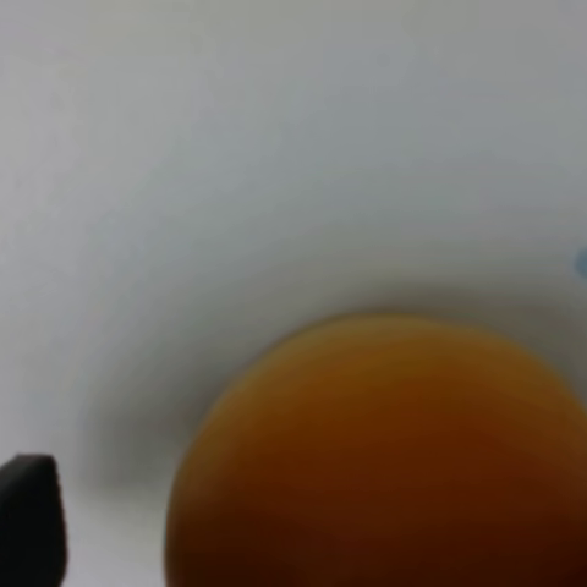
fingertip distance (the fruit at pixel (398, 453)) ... 0.7in
